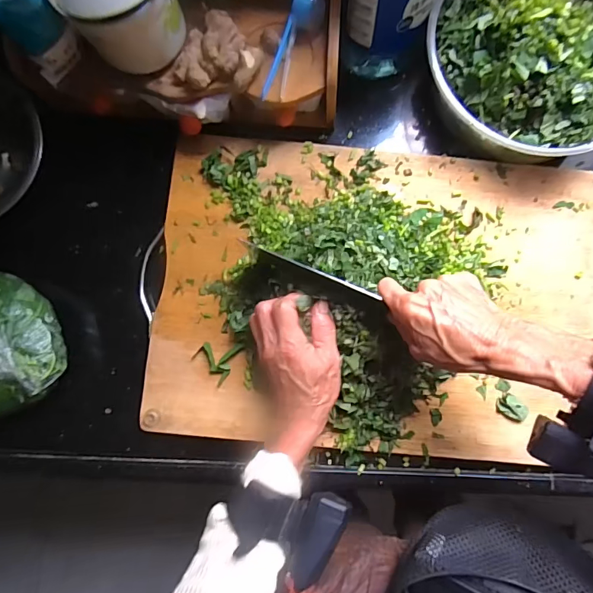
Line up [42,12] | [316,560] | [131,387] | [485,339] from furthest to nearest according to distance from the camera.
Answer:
[131,387] > [42,12] > [316,560] > [485,339]

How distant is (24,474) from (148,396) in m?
1.505

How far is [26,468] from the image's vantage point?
160.8cm

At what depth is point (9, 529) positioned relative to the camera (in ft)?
5.168

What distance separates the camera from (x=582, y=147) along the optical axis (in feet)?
1.287

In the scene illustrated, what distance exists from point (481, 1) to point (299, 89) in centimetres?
20.9

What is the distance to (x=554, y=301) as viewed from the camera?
1.434ft

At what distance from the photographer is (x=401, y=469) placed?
1.455ft

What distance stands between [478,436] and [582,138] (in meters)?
0.318

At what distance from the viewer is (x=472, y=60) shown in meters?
0.415

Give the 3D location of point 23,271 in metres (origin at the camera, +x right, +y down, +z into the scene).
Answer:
(-0.304, -0.028, 0.507)

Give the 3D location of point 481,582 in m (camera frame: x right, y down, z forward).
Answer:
(0.139, 0.214, 0.303)

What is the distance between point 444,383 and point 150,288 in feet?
1.117

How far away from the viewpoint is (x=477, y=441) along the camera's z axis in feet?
1.397

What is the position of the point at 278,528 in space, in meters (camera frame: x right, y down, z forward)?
(-0.013, 0.187, 0.342)

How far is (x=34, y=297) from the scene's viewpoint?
44.7 cm

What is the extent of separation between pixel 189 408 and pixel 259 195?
0.239 meters

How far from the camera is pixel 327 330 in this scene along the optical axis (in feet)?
1.259

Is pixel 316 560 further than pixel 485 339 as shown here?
Yes

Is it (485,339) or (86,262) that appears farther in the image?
(86,262)

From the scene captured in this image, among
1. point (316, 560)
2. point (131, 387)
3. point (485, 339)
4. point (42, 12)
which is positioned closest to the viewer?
point (485, 339)

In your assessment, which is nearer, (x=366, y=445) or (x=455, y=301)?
(x=455, y=301)

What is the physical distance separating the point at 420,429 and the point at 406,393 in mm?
43
